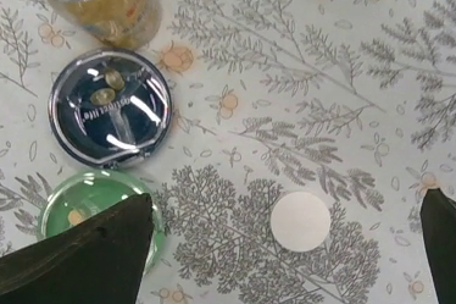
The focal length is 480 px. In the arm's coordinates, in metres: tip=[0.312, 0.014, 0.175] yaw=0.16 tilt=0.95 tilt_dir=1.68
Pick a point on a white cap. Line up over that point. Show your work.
White cap: at (299, 221)
Going straight down, the gripper lands at: (273, 190)
Gap right in the image ≈ 0.016 m
Gap up in the image ≈ -0.019 m
Image right, in the arm's axes = (cos(yaw), sin(yaw)) = (cos(0.16), sin(0.16)) = (0.987, 0.159)
Image up, in the arm's axes = (-sin(yaw), cos(yaw)) = (-0.159, 0.987)
Move = gap right × image right + gap up × image up = 0.016 × (0.987, 0.159) + (-0.019) × (-0.159, 0.987) = (0.019, -0.016) m
New position = tip + move = (0.312, 0.014) + (0.019, -0.016) = (0.331, -0.002) m
Distance to move = √(0.019² + (-0.016)²) = 0.025 m
Lined up to begin with (within 0.02 m)? 0.025 ≥ 0.02, so no
